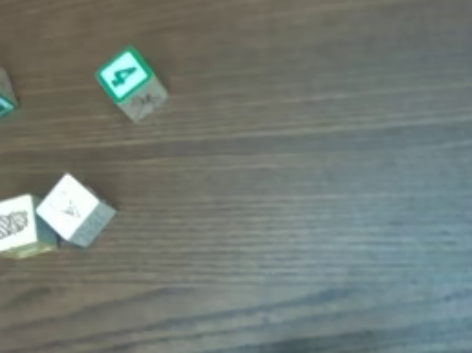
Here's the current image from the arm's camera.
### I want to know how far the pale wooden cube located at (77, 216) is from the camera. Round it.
35 cm.

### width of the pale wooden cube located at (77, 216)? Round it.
4 cm.

